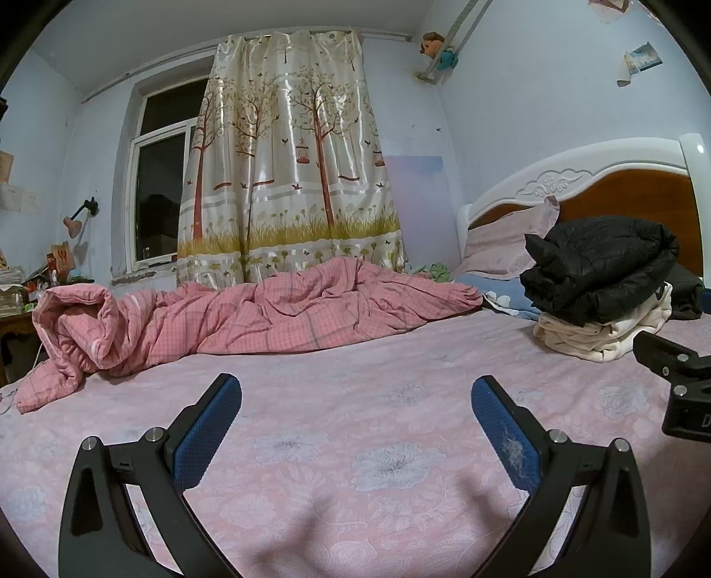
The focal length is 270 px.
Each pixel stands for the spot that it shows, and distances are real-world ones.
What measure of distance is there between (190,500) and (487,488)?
0.250m

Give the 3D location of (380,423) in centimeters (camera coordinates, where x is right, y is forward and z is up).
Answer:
(3.1, 29.3, -14.6)

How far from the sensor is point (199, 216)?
3.902 ft

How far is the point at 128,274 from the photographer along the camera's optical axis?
1.305m

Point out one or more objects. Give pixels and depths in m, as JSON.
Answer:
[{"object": "bed", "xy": [400, 467], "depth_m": 0.206}]

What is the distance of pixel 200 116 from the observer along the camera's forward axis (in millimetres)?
1170

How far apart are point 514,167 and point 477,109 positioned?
47.7 centimetres

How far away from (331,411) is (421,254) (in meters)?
1.350

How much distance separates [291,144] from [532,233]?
3.894 ft

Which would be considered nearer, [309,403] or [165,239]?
[309,403]

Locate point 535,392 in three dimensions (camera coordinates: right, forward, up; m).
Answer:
(0.227, 0.271, -0.119)

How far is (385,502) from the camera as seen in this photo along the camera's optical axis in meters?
0.165

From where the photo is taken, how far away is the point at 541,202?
0.897 metres

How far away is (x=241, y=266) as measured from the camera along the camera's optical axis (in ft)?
4.263

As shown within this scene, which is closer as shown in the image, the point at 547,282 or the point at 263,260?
the point at 547,282

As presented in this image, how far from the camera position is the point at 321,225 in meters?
1.343

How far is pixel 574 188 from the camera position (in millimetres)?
711

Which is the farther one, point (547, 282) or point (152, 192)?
point (152, 192)
